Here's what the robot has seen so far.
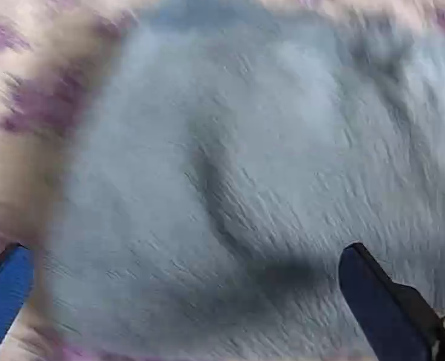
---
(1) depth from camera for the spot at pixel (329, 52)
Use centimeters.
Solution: 21.1 centimetres
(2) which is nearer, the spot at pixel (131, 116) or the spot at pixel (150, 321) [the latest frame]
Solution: The spot at pixel (150, 321)
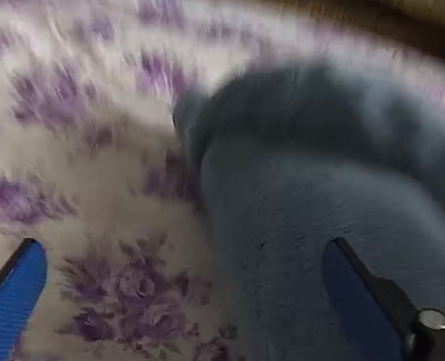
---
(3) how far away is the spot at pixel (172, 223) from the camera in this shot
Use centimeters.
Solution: 22.1 centimetres
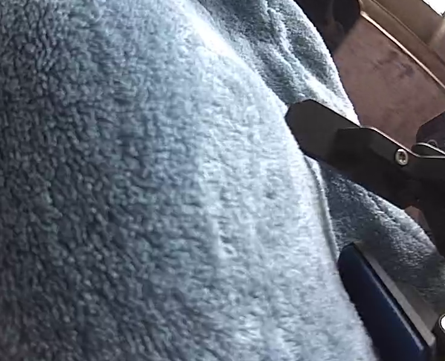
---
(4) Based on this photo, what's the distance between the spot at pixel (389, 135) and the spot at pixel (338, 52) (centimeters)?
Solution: 18.3 centimetres
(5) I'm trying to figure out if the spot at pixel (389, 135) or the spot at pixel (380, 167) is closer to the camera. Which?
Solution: The spot at pixel (380, 167)
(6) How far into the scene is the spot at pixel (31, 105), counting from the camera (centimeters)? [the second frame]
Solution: 24.6 centimetres
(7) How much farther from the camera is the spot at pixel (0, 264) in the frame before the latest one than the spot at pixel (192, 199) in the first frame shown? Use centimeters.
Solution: 2.9 centimetres
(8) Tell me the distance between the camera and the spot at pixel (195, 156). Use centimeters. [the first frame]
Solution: 15.7 centimetres
